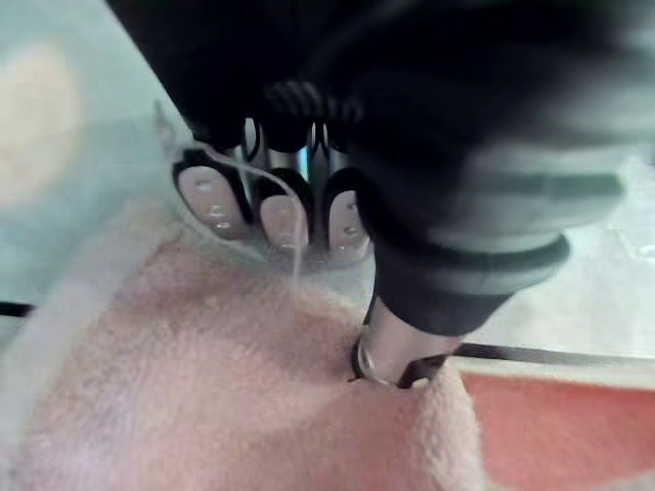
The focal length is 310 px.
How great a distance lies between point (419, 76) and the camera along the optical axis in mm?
63

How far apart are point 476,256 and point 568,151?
0.104 ft

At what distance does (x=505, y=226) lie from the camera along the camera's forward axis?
0.255 ft

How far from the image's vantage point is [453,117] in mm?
65

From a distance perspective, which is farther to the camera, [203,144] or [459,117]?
[203,144]

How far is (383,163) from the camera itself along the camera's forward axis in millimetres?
82

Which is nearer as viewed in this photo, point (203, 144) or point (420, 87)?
point (420, 87)

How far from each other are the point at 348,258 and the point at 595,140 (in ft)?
0.304

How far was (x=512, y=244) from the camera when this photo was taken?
8.2 cm

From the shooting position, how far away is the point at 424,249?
0.090 metres

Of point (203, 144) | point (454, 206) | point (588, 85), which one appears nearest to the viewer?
point (588, 85)

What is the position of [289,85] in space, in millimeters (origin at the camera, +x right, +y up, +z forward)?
(-13, 48, 87)

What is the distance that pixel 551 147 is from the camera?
6.3 cm

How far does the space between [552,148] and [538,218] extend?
1.9 cm

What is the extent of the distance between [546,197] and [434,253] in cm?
2.9

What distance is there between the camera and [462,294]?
0.305 ft

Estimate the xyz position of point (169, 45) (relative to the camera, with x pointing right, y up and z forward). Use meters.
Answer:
(-0.044, 0.056, 0.082)

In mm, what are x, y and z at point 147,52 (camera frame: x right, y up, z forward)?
(-51, 55, 84)

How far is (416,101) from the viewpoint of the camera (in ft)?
0.220

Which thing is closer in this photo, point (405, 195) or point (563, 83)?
point (563, 83)

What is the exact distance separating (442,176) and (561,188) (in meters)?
0.025

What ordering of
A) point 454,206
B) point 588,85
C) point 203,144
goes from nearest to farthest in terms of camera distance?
1. point 588,85
2. point 454,206
3. point 203,144
